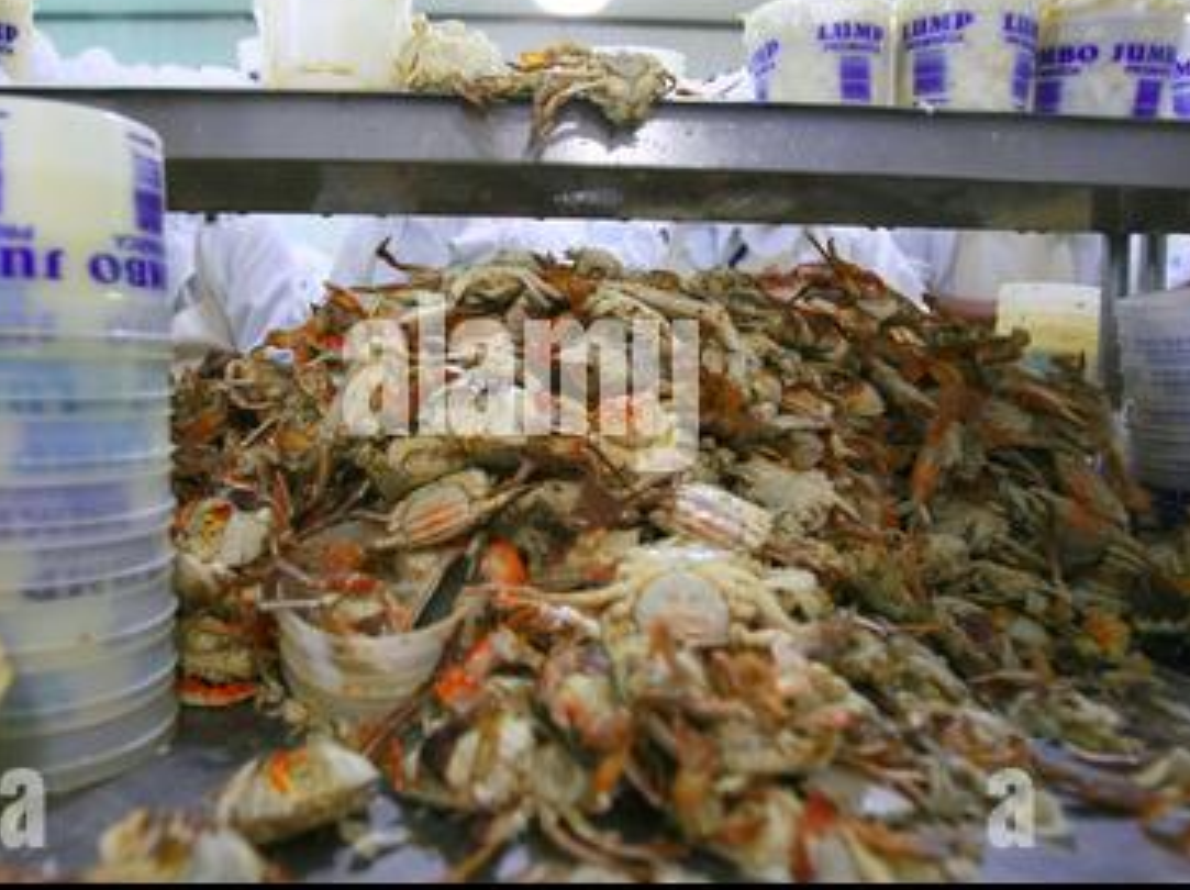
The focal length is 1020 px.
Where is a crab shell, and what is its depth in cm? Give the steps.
Pixel: (295, 792)
Edge pixels: (219, 815), (374, 769)
Span in pixels = sqrt((374 - 219)**2 + (815 - 769)**2) = 162 px
Physical span ~ 7.1 cm
Distance from the camera = focal length * physical span / span in pixels = 1020 * 7.1 / 162 = 44.7 cm
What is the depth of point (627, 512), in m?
0.606
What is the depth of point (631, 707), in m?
0.472
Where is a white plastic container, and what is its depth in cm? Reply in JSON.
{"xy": [34, 222], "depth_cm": 45.6}
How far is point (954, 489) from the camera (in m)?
0.717
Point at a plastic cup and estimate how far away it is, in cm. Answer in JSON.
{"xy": [28, 380], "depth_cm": 46.4}
